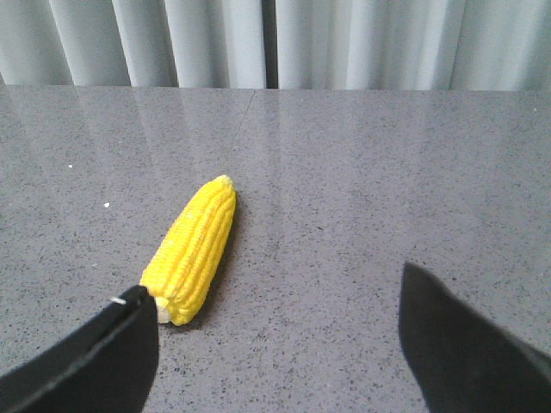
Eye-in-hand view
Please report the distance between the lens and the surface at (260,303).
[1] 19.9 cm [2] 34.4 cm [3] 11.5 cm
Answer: 2
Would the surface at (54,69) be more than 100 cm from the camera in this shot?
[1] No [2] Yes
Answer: 1
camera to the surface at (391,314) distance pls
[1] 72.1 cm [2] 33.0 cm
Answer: 2
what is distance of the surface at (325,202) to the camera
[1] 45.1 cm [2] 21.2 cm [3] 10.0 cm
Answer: 1
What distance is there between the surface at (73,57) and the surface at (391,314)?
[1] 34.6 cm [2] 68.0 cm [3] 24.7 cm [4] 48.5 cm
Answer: 2
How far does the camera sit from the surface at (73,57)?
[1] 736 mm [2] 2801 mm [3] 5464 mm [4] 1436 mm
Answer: 1
